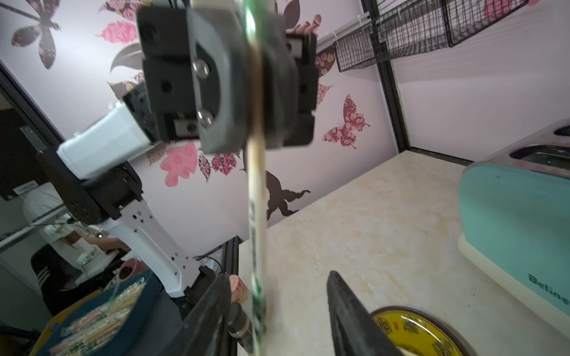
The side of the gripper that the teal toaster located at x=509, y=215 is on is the right.
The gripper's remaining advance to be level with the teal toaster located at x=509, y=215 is 14.1 centimetres.
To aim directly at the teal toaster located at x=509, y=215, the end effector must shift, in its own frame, down.
